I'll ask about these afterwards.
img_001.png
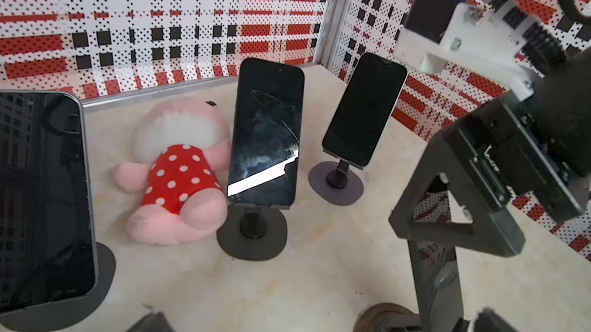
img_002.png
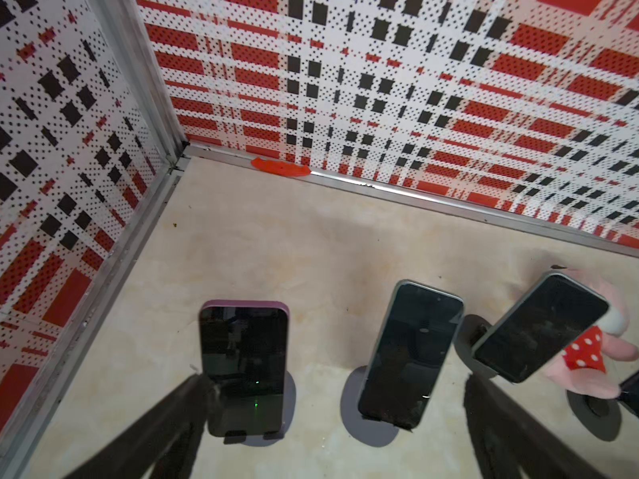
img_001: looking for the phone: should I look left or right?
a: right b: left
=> b
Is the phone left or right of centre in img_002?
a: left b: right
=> b
